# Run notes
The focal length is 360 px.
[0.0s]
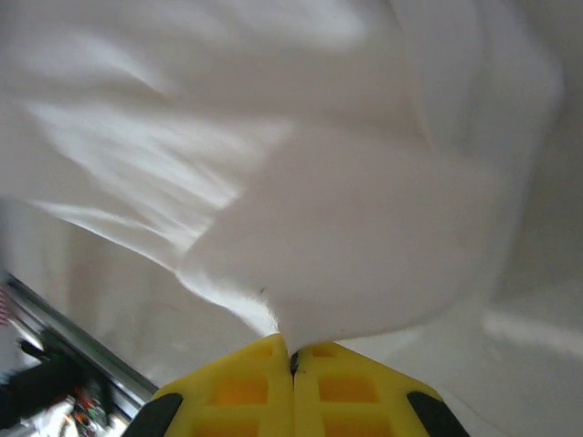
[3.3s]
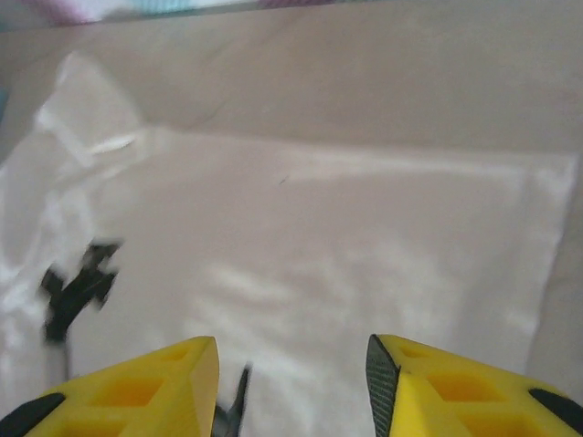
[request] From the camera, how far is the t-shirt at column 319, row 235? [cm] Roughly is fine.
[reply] 32 centimeters from the camera.
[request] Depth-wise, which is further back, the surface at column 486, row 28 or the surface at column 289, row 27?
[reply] That's the surface at column 289, row 27.
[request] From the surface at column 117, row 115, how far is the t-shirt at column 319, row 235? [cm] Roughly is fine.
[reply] Just about 31 centimeters.
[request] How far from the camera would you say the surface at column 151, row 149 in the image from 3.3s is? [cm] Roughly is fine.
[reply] That's 41 centimeters.
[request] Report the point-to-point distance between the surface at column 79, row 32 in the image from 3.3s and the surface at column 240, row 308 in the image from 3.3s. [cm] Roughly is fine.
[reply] Just about 47 centimeters.
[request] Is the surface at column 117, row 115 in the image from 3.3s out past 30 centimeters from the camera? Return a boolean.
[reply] true
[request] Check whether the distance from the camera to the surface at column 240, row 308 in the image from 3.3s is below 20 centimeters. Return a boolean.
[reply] false
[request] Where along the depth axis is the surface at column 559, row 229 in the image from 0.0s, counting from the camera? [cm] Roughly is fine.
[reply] 12 centimeters, roughly.
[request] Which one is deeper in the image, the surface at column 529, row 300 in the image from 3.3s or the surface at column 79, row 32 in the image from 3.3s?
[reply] My answer is the surface at column 79, row 32 in the image from 3.3s.
